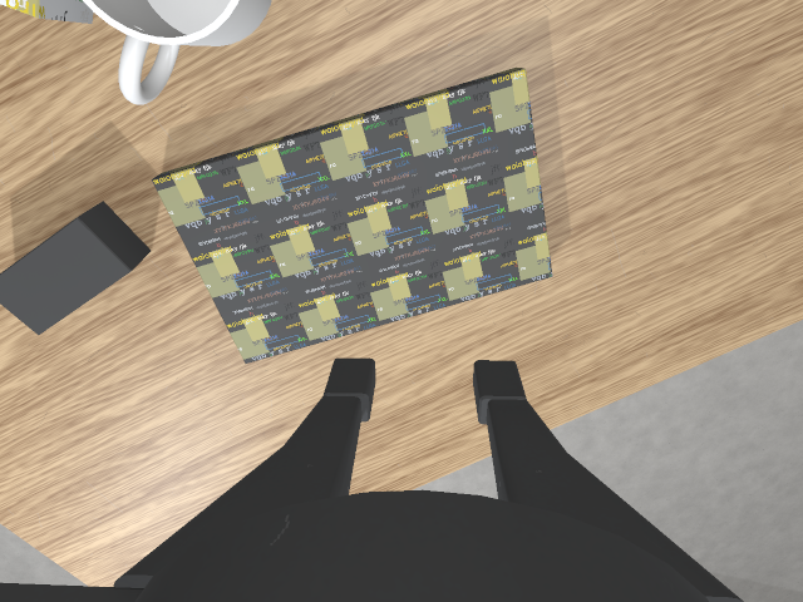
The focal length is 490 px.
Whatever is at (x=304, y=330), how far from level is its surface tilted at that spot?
0 degrees.
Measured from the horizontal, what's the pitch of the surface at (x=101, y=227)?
90 degrees.
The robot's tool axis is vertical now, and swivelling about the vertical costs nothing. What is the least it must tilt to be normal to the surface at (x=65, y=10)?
90 degrees.
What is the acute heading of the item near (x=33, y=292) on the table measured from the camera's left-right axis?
32 degrees.
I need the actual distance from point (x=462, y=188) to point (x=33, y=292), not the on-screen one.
0.295 metres.
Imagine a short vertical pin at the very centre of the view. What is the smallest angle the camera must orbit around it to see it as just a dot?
28 degrees.
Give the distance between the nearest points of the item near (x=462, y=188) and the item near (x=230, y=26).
0.046 metres.
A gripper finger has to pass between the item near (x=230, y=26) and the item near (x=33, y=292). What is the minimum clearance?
0.087 metres.
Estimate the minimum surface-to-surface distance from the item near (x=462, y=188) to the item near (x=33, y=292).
0.033 metres.
